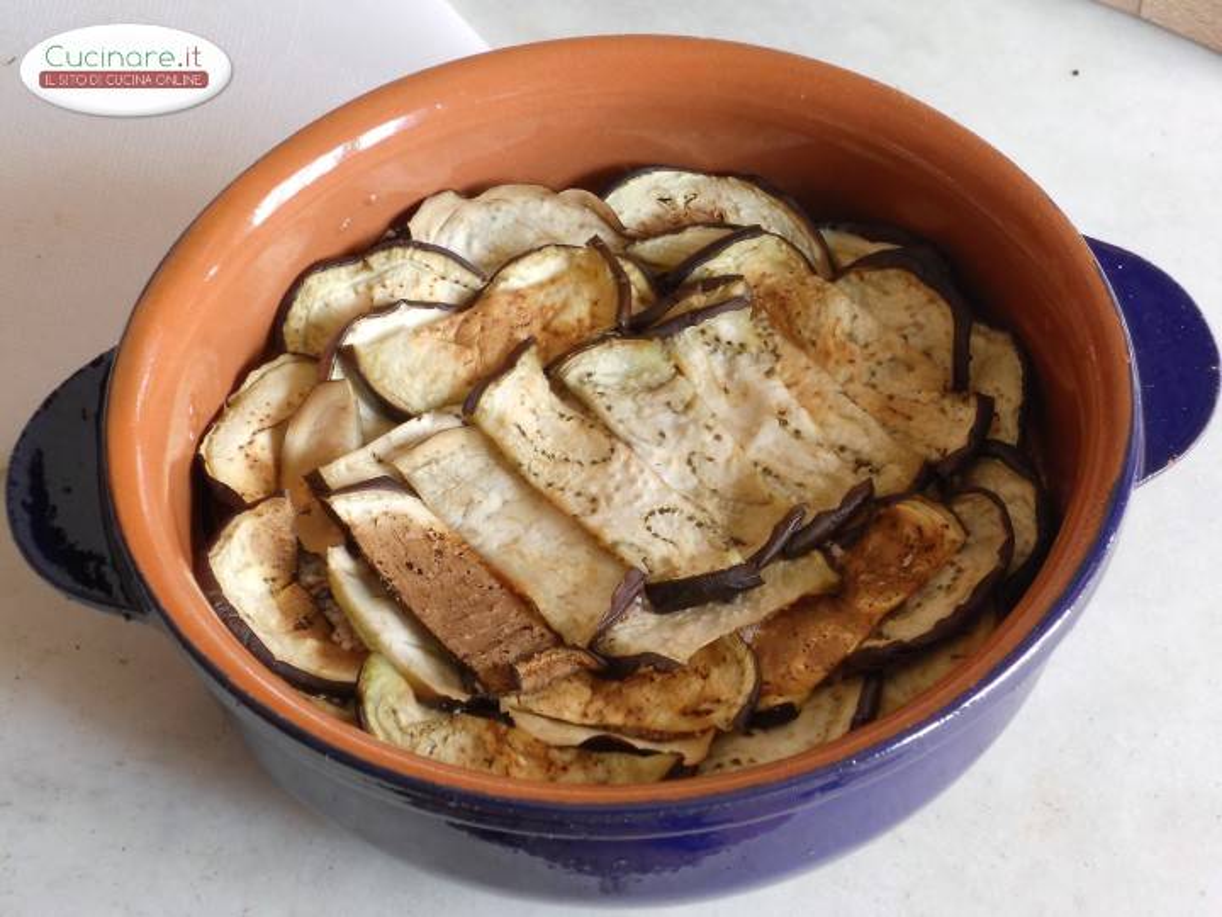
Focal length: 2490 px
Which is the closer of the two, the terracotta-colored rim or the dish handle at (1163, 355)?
The terracotta-colored rim.
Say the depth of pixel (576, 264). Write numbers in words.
Six hundred forty-five millimetres.
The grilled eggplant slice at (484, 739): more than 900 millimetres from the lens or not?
No.
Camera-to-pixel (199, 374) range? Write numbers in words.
Six hundred twenty-one millimetres.
